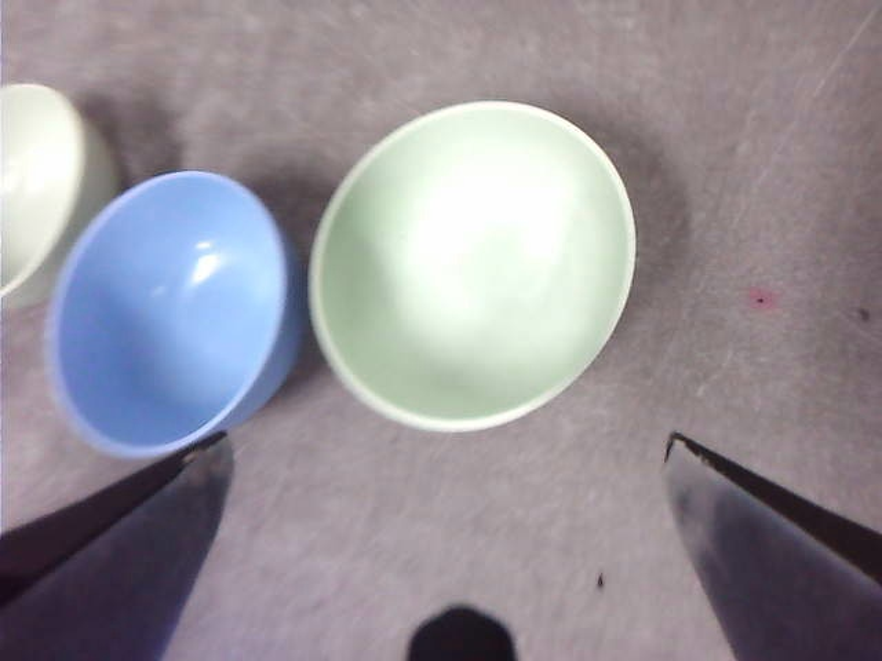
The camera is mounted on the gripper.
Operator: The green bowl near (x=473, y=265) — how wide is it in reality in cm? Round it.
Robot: 14
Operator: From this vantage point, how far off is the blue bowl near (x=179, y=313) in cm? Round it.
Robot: 35
